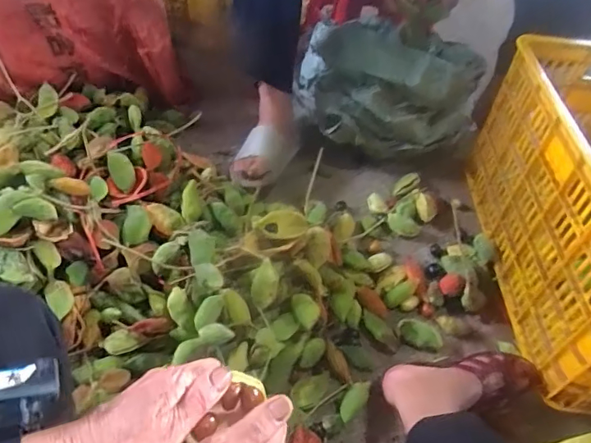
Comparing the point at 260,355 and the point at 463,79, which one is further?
the point at 463,79

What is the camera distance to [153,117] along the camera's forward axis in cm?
119.6

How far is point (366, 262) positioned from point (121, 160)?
0.531 metres

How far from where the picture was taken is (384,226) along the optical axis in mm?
991

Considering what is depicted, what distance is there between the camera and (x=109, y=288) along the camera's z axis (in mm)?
812

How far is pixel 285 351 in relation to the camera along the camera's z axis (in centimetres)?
77.2

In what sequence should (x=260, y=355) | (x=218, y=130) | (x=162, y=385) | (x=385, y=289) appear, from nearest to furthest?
(x=162, y=385)
(x=260, y=355)
(x=385, y=289)
(x=218, y=130)

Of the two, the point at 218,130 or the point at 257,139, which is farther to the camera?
the point at 218,130

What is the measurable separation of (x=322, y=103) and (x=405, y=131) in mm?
197

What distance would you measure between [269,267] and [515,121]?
581mm

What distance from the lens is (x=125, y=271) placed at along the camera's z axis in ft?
2.631

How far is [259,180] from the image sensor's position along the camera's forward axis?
1.006 meters

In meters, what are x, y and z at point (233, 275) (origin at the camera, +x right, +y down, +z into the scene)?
(-0.105, 0.091, 0.807)

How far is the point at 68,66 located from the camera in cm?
114.7

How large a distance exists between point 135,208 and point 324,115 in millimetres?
467

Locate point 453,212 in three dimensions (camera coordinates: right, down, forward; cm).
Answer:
(33.8, -2.0, 101.5)

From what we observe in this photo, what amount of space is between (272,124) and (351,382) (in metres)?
0.590

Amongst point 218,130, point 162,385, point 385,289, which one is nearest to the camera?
point 162,385

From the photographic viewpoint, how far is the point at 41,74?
1.140 meters

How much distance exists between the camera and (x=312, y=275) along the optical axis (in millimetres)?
837

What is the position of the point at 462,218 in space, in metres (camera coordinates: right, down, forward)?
(0.365, -0.006, 1.037)

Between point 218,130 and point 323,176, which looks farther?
point 218,130

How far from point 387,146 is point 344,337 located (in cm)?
48.9
